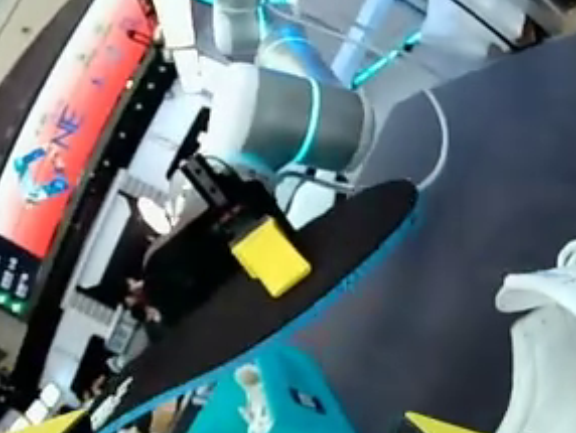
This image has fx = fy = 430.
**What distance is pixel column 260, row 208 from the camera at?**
28 cm

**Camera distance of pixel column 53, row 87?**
582 cm

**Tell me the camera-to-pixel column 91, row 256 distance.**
653 cm

